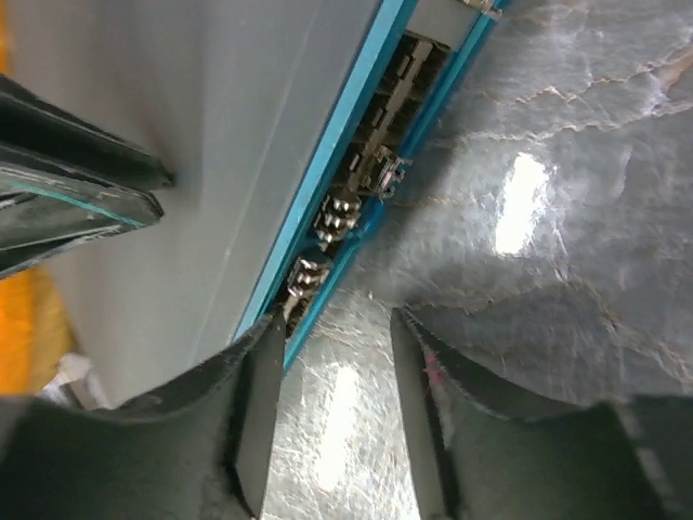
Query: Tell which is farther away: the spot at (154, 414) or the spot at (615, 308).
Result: spot at (615, 308)
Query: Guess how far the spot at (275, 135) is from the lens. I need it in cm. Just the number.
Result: 11.7
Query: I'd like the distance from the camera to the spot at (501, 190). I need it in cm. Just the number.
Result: 12.0
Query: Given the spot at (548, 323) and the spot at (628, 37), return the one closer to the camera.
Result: spot at (628, 37)
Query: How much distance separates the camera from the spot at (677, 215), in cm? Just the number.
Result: 9.4
